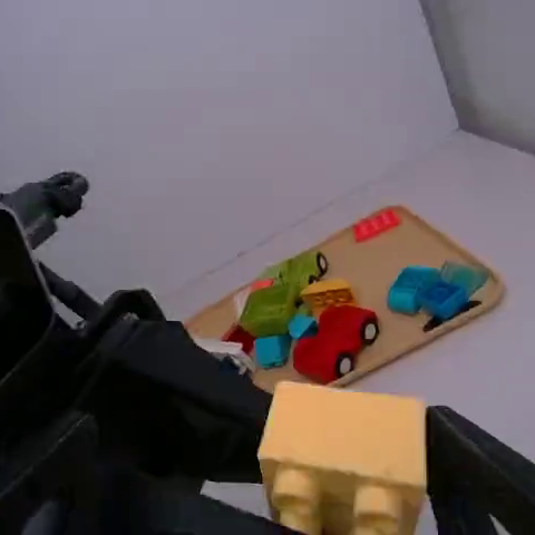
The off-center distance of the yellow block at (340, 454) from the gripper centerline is 1.6 cm right.
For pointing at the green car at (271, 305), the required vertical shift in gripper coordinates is down.
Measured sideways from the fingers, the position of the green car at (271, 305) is 1.6 cm right.
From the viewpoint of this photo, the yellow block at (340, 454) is 8.4 cm away.
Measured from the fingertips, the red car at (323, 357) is 35.2 cm away.
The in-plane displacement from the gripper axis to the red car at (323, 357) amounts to 6.5 cm right and 19.4 cm down.
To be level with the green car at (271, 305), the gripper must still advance 39.9 cm.
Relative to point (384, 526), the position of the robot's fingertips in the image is higher.
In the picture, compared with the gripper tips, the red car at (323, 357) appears higher.
